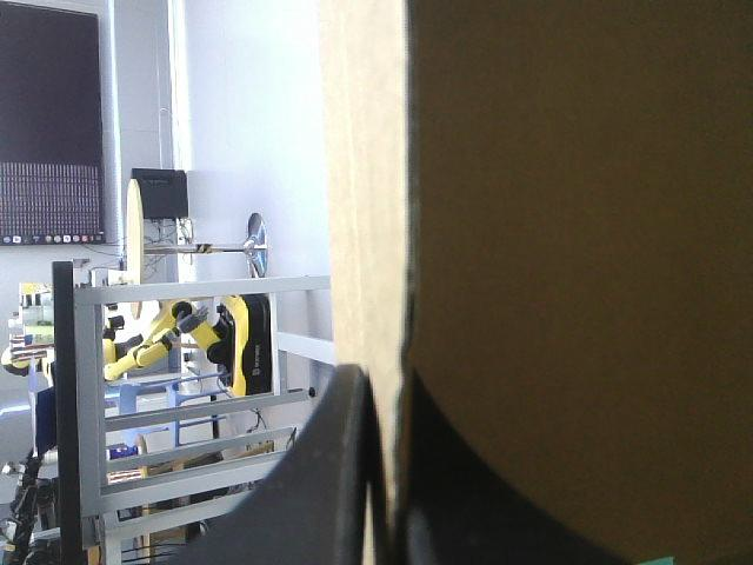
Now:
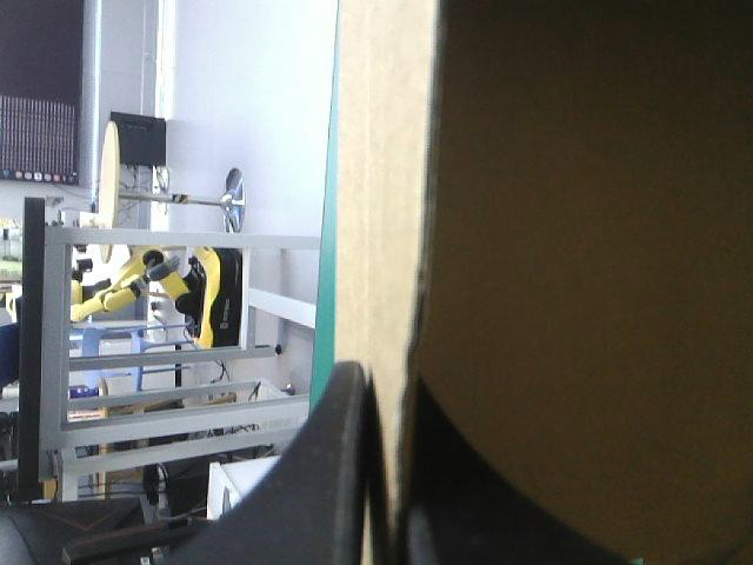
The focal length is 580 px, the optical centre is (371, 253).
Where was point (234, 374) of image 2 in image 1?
[270, 422]
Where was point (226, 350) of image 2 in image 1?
[260, 397]
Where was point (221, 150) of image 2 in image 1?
[241, 196]
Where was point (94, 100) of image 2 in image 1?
[116, 159]
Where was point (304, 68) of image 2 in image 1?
[314, 111]
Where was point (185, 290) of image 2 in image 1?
[215, 339]
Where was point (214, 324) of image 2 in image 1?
[246, 371]
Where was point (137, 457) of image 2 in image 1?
[179, 515]
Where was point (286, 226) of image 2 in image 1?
[310, 266]
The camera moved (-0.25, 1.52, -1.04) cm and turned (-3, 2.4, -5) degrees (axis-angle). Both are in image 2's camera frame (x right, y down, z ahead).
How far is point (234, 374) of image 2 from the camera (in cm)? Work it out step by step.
In image 1: (270, 422)
Lens distortion: small
Without the rotation = (270, 422) rotated by (3, -2.4, 5) degrees = (233, 380)
Shift in y = 380 − 374 = 6 px, too small to triangulate
Depth ≈ 286.7 cm
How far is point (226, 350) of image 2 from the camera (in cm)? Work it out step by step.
In image 1: (260, 397)
Lens distortion: small
Without the rotation = (260, 397) rotated by (3, -2.4, 5) degrees = (225, 355)
Shift in y = 355 − 350 = 5 px, too small to triangulate
Depth ≈ 246.5 cm
